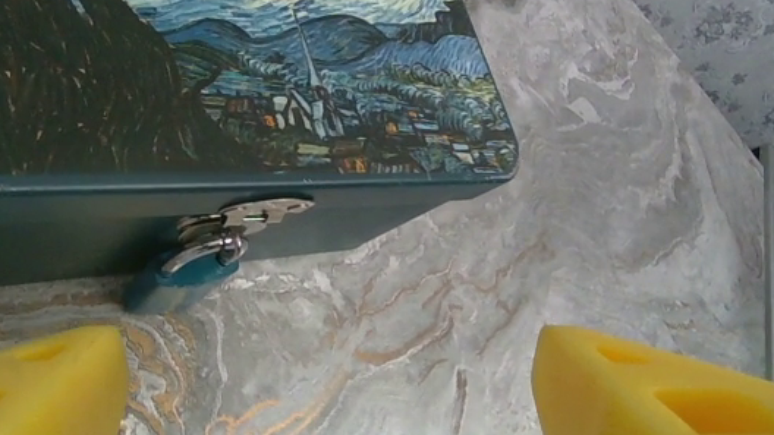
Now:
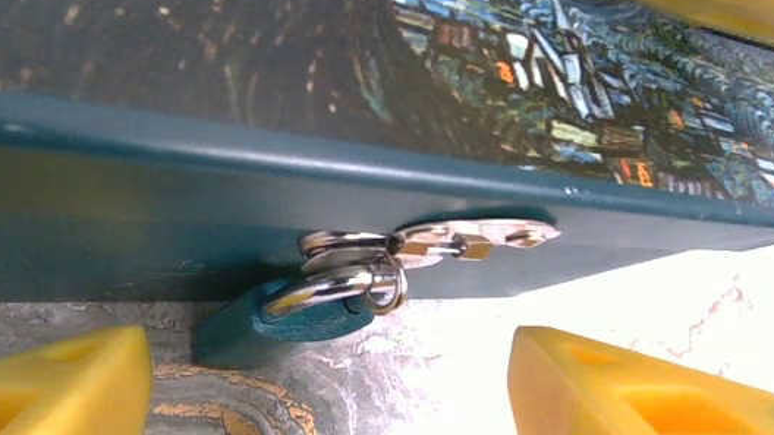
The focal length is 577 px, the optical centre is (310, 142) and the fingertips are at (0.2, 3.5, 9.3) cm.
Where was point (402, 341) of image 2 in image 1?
[259, 282]
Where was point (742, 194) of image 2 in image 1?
[434, 167]
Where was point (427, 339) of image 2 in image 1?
[278, 280]
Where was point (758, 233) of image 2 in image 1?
[455, 188]
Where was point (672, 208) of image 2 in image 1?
[378, 182]
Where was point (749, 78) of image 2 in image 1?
[461, 90]
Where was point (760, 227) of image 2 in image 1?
[448, 185]
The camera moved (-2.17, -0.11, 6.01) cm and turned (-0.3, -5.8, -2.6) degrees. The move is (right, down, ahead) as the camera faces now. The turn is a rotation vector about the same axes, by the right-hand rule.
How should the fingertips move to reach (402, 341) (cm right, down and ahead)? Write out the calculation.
Match in image 1: (259, 282)
Lens distortion: small
Corrected for the turn = (259, 282) rotated by (0.3, 5.8, 2.6) degrees = (311, 277)
Disparity in x = 311 − 402 = -91 px
Pixels from centre = 311 − 310 = 1 px
Depth = (focal length × move right − pixels from centre × move ahead) ÷ disparity = (577 × (-2.17) − 1 × 6.01) ÷ (-91) = (-1252.09 − 6.01) ÷ (-91) = -1258.1 ÷ (-91) = 13.8 cm
Right of the camera = (x − centre x) × depth ÷ focal length = (402 − 310) × 13.8 ÷ 577 = 2.2 cm
Down from the camera = (y − centre y) × depth ÷ focal length = (341 − 142) × 13.8 ÷ 577 = 4.8 cm
From the fingertips = (right, down, depth) − fingertips = (2.2, 4.8, 13.8) − (0.2, 3.5, 9.3) = (2.0, 1.3, 4.5) cm
Would the fingertips close on that exact spot? no
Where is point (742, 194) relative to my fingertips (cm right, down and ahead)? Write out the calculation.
Match in image 1: (434, 167)
Lens distortion: small
Corrected for the turn = (434, 167) rotated by (0.3, 5.8, 2.6) degrees = (495, 172)
Disparity in x = 495 − 742 = -247 px
Pixels from centre = 495 − 310 = 185 px
Depth = (focal length × move right − pixels from centre × move ahead) ÷ disparity = (577 × (-2.17) − 185 × 6.01) ÷ (-247) = (-1252.09 − 1111.85) ÷ (-247) = -2363.94 ÷ (-247) = 9.6 cm
Right of the camera = (x − centre x) × depth ÷ focal length = (742 − 310) × 9.6 ÷ 577 = 7.2 cm
Down from the camera = (y − centre y) × depth ÷ focal length = (194 − 142) × 9.6 ÷ 577 = 0.9 cm
From the fingertips = (right, down, depth) − fingertips = (7.2, 0.9, 9.6) − (0.2, 3.5, 9.3) = (7.0, -2.6, 0.3) cm
Would the fingertips close on that exact spot? no
